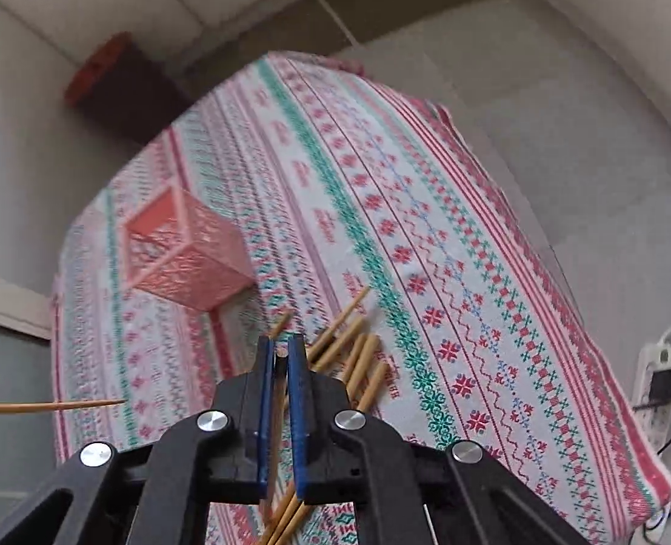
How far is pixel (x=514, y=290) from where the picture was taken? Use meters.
approx. 0.260m
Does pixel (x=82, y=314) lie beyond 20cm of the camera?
yes
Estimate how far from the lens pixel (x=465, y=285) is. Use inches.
approx. 10.9in
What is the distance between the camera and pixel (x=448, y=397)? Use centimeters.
approx. 25.5cm
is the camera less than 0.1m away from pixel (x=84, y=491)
yes
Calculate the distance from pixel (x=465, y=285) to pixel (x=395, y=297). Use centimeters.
approx. 5.7cm
